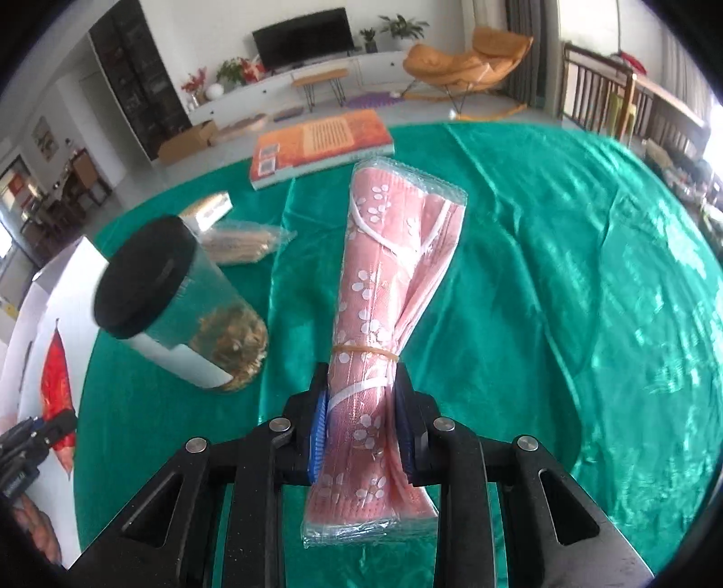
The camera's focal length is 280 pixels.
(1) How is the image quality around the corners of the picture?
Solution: Dark, with rounded vignetting
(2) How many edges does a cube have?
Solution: Twelve edges
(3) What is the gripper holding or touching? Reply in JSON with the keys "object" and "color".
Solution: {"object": "plastic-wrapped bundle with a flower pattern", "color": "pink"}
(4) Which is closer to where the photo was taken from, point (x=340, y=77) or the black lid at (x=144, y=275)? Tell me briefly.
Solution: Should be the black lid at (x=144, y=275).
(5) Figure out whether point (x=428, y=288) or the cloth at (x=565, y=272) is nearer the camera. Tell me briefly.
Solution: It's point (x=428, y=288).
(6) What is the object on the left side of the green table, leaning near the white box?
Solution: It is a clear jar with a black lid and some brownish contents inside.
(7) Range to the orange book at (x=321, y=145) in centimetres? Tell me briefly.
Solution: It's 34.9 cm away.
